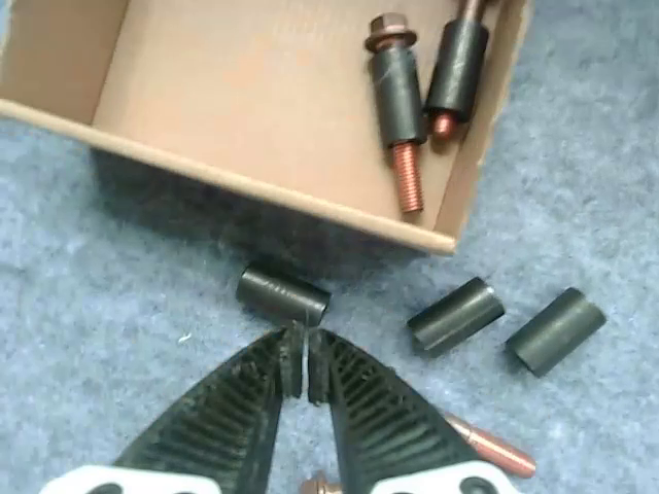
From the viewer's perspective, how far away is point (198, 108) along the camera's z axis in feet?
0.64

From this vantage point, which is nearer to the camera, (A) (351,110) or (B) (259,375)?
(B) (259,375)

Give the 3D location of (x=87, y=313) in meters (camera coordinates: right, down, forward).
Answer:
(-0.108, 0.028, 0.198)

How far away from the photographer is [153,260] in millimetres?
196

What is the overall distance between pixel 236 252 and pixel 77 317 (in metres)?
0.07

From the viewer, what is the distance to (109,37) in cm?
18.9

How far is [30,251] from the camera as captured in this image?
0.20 m

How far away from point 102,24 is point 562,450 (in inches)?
9.75

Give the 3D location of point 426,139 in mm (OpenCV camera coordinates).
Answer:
(33, -42, 179)

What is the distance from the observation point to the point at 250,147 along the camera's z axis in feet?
0.63

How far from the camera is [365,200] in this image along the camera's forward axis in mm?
190

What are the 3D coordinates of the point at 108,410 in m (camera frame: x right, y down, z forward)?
(-0.098, 0.069, 0.198)

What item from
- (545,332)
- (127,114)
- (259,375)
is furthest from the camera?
(127,114)

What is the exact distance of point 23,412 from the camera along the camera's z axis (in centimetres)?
20.0

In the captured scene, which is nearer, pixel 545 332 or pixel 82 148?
pixel 545 332

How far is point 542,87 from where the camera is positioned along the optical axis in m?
0.19

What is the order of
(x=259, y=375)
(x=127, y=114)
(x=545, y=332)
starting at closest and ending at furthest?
(x=259, y=375) < (x=545, y=332) < (x=127, y=114)

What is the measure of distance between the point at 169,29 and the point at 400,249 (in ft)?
0.44

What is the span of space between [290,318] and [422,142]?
0.09 metres

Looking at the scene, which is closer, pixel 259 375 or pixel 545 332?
pixel 259 375

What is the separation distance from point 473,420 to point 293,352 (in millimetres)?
109

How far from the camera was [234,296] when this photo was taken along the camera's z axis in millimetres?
194

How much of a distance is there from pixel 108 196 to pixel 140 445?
0.14 meters
